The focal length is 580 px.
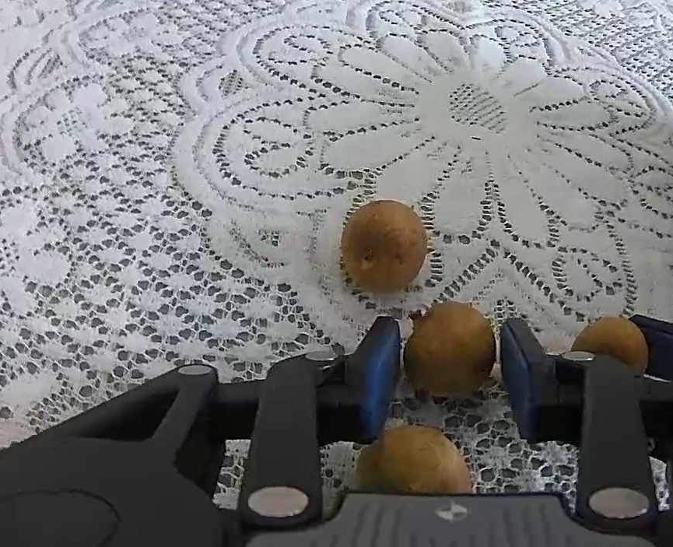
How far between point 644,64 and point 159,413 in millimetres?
341

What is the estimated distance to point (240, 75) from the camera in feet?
0.82

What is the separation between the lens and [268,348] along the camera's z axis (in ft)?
0.56

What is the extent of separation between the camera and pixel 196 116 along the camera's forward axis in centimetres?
23.2

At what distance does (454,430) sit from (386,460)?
3.8cm

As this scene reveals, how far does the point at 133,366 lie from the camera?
0.16 m

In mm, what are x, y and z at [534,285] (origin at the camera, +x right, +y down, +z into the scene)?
(67, 5, 191)

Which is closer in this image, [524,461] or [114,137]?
[524,461]

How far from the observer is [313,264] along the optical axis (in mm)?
190

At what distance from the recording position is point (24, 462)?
0.224ft

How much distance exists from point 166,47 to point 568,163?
0.20 meters

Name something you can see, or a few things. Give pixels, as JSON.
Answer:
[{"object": "white lace tablecloth", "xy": [135, 111]}]

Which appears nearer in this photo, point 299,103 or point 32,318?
point 32,318

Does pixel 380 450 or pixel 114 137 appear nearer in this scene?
pixel 380 450

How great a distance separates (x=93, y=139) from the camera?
0.718 ft

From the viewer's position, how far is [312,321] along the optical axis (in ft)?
0.58

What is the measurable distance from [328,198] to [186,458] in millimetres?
141

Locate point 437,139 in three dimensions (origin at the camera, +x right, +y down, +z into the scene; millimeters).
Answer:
(42, -56, 236)
